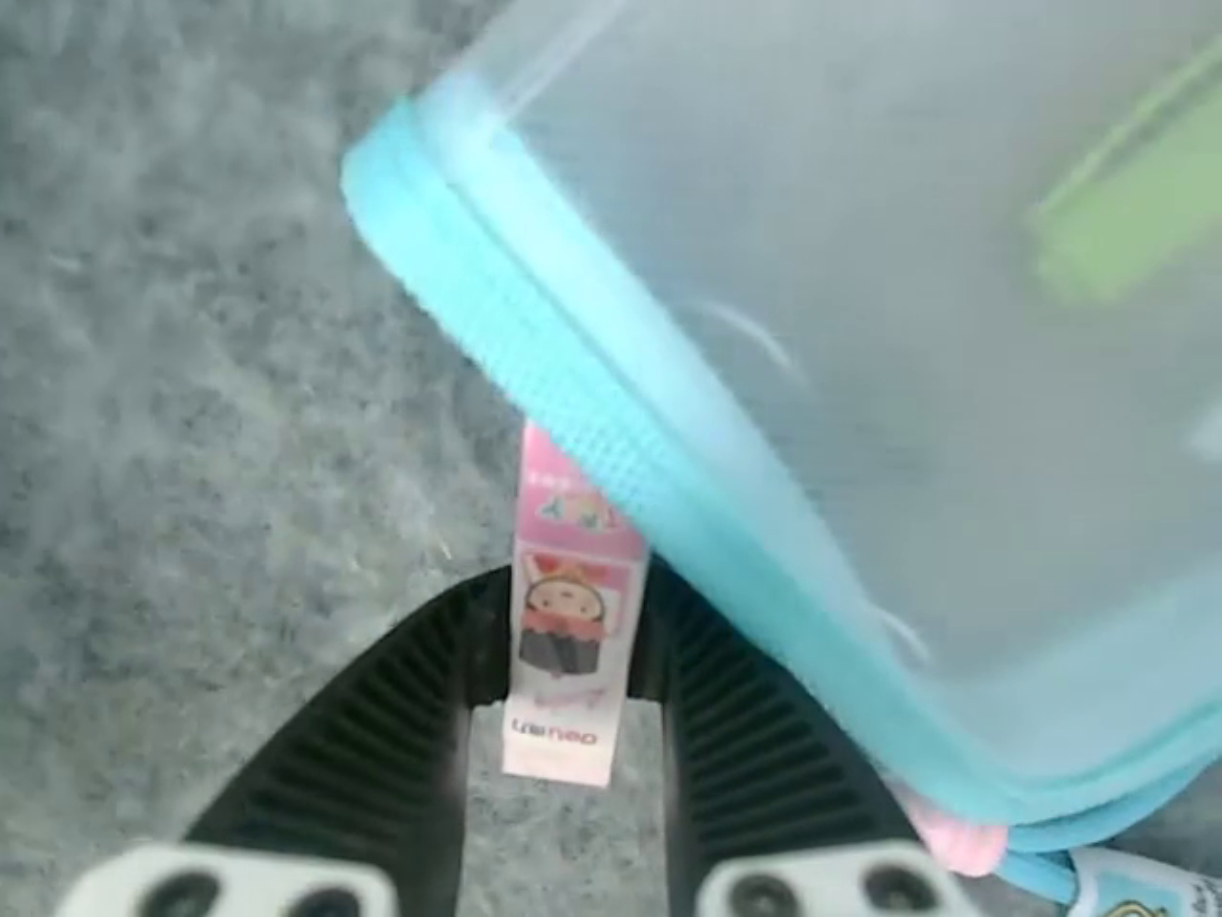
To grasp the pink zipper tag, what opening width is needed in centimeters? ~1.7 cm
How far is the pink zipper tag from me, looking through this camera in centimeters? ~10.9 cm
